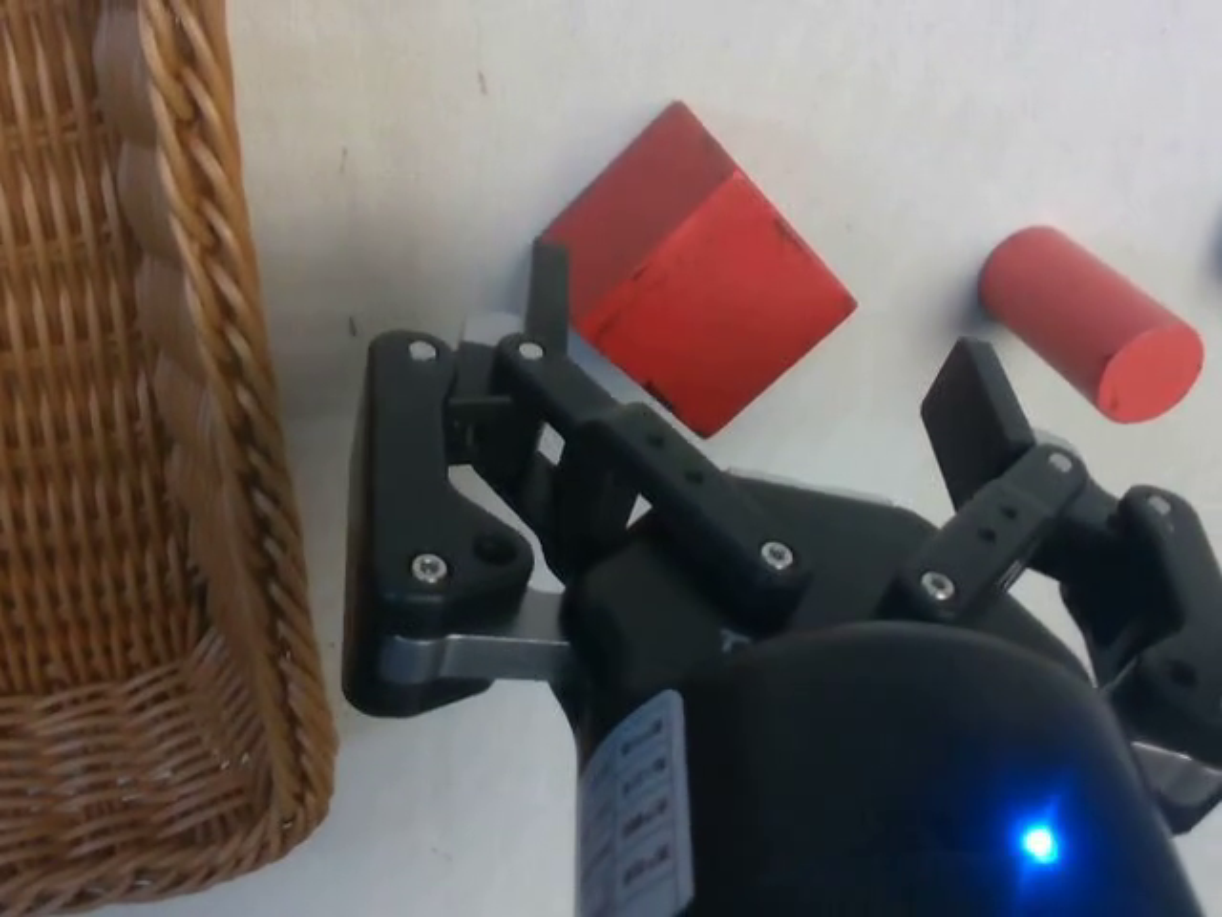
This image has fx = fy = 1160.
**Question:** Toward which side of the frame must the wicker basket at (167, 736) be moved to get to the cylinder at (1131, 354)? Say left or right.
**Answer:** right

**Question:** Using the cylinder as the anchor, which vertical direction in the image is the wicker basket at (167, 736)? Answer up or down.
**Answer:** down

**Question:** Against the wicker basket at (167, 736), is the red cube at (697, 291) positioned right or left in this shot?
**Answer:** right

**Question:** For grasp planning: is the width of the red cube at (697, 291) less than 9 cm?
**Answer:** yes

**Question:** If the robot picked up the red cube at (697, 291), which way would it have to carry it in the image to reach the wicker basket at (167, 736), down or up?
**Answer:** down

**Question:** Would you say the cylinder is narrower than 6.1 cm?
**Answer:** yes

